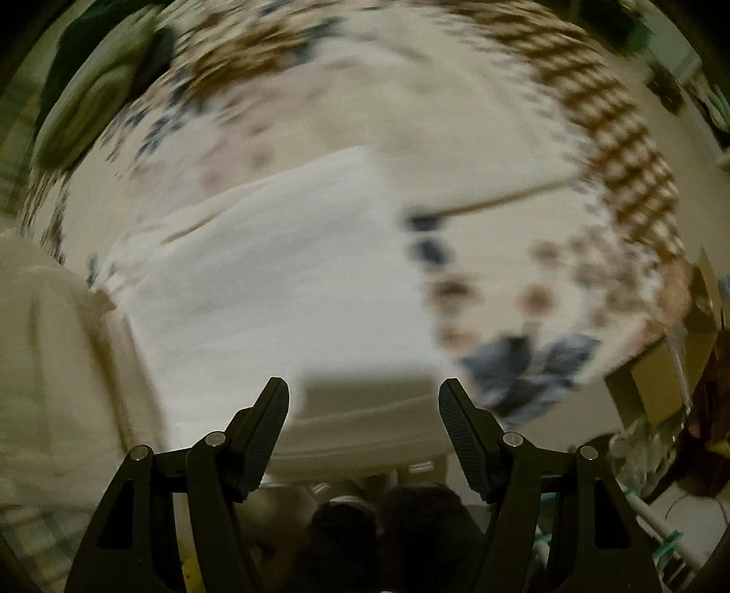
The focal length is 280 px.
<question>Determine whether pixel x=527, y=475 is positioned farther from the camera than pixel x=300, y=373.
(A) No (B) Yes</question>
<answer>A</answer>
<question>Pixel x=229, y=512 vs pixel x=263, y=428: is the first one nearer the camera?
(A) No (B) Yes</question>
<answer>B</answer>
<question>Quick one: pixel x=527, y=447 or pixel x=510, y=510, which is farther out from the camera?
(A) pixel x=527, y=447 (B) pixel x=510, y=510</question>
<answer>A</answer>
<question>what is distance of pixel x=205, y=496 to the camera
(A) 0.9 in (B) 1.9 in (C) 0.4 in</question>
<answer>B</answer>
<question>what's the real distance pixel x=205, y=496 to pixel x=229, y=512</question>
<answer>0.3 in.</answer>
<question>What's the as-the-crow-flies distance from pixel x=263, y=428 to pixel x=510, y=510?
(A) 3.1 in (B) 5.2 in</question>
<answer>A</answer>
